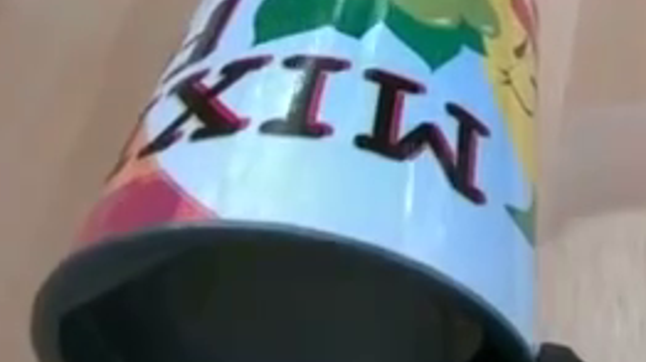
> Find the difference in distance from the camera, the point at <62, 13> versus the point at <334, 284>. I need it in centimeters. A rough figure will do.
24
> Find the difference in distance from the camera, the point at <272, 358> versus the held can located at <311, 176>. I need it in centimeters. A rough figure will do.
3
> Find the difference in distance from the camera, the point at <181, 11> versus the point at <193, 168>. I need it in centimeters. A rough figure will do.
26
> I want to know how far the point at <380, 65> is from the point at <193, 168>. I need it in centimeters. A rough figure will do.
3
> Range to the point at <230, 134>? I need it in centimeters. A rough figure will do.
10
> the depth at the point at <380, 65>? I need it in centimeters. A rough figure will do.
11
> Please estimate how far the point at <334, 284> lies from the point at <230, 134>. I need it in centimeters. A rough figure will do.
3
